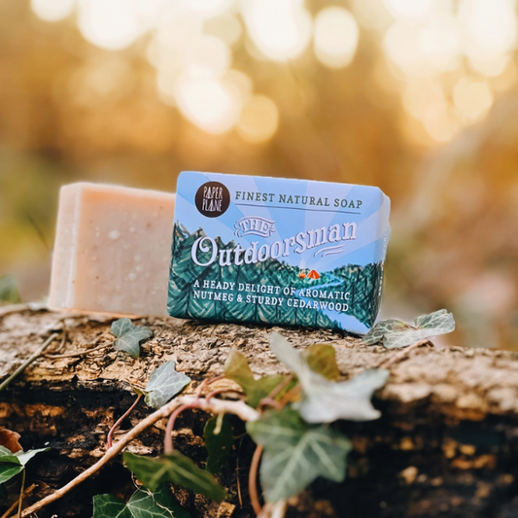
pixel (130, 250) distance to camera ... 12 in
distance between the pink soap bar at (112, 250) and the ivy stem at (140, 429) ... 4 in
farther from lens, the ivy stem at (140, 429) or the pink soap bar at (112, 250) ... the pink soap bar
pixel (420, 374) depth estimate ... 8 in
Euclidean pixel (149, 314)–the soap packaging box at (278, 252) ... 3 in
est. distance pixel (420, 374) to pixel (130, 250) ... 6 in
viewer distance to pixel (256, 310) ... 11 in
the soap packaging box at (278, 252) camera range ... 11 in
